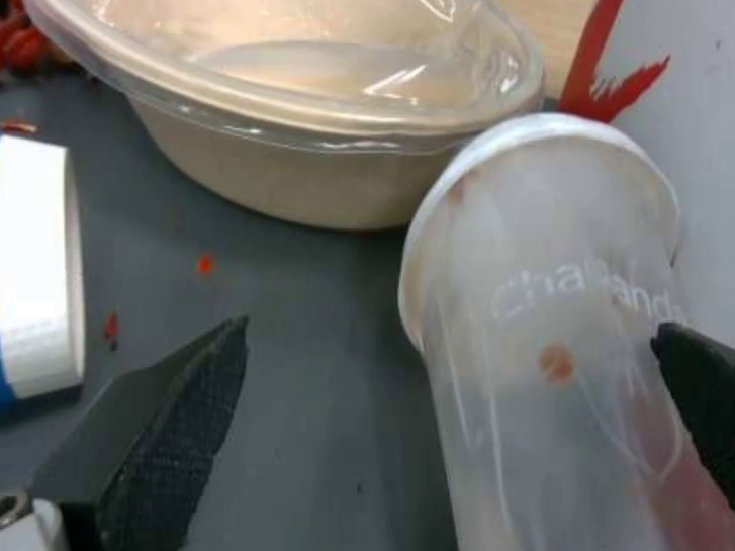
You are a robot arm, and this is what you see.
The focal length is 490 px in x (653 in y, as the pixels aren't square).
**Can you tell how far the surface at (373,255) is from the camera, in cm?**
Depth: 20.6 centimetres.

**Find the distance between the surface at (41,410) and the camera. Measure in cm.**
The depth is 15.1 centimetres.

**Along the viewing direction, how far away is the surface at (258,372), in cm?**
16.3 centimetres or so.

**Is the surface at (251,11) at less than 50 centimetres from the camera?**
yes

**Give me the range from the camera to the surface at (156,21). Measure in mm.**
Its depth is about 260 millimetres.

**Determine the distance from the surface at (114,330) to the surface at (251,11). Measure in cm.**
Somewhere around 17.6 centimetres.

